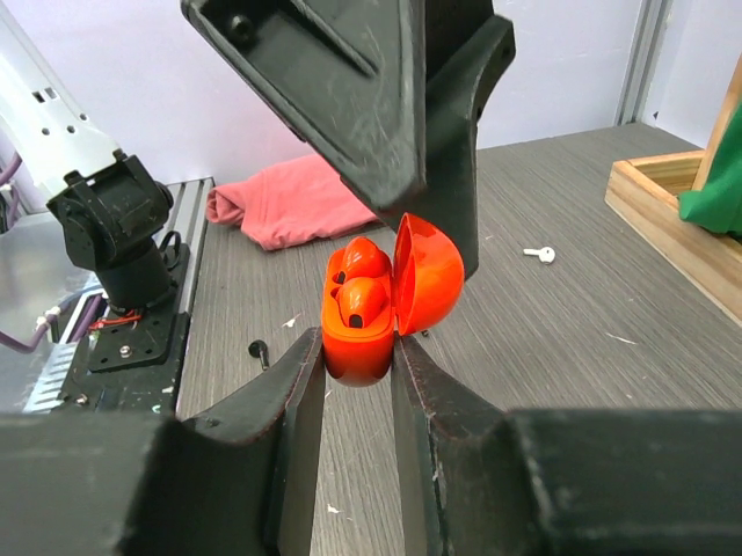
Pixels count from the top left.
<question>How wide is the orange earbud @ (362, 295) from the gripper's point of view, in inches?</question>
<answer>0.5</answer>
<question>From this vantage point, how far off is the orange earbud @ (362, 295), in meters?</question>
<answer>0.122</answer>
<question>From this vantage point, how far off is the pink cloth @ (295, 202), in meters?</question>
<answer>0.575</answer>
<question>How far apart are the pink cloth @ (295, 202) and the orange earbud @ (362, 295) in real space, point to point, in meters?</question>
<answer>0.473</answer>
